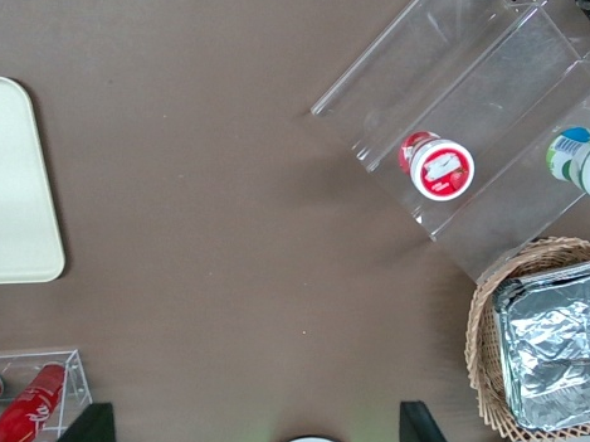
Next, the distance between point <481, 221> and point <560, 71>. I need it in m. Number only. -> 0.190
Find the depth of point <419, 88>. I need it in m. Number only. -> 0.583
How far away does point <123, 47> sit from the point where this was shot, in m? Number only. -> 0.567
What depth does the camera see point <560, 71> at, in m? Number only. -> 0.581
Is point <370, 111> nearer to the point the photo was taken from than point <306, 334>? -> yes
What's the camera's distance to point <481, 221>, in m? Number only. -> 0.599
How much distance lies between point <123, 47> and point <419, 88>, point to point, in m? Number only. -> 0.339
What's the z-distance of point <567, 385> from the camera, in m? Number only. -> 0.616
